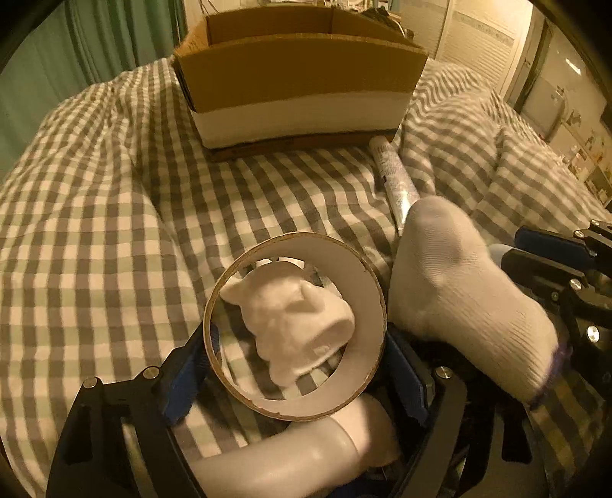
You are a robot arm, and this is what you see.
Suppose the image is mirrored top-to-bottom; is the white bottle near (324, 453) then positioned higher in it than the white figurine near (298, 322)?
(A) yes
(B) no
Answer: A
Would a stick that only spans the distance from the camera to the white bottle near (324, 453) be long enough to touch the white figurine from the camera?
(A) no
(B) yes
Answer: A
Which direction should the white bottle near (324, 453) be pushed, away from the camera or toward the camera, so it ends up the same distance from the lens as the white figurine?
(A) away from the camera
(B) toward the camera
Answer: A
